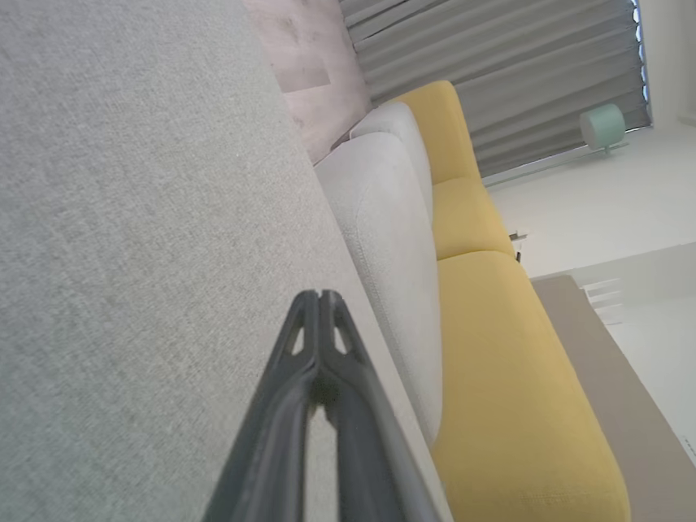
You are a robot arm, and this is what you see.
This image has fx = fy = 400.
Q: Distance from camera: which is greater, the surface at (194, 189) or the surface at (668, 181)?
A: The surface at (668, 181).
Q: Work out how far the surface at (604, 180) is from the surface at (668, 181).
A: 0.38 m.
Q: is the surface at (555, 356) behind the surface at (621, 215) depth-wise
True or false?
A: False.
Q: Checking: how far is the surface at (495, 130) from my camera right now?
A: 3.50 m.
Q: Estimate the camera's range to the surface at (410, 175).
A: 1.36 m.
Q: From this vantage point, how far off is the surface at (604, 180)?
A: 2.68 m.
